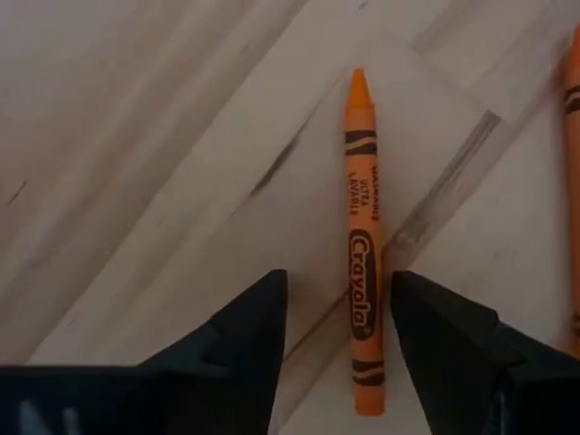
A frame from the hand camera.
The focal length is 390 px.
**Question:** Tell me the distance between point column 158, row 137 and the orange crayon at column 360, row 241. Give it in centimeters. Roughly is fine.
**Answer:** They're about 6 centimeters apart.

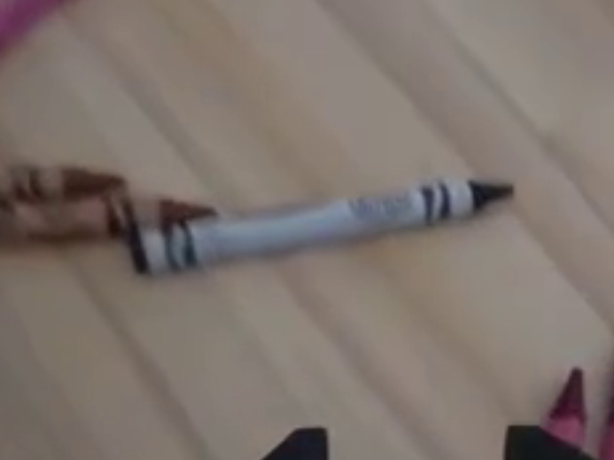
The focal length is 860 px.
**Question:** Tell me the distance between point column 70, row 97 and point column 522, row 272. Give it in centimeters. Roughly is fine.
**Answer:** They're about 12 centimeters apart.

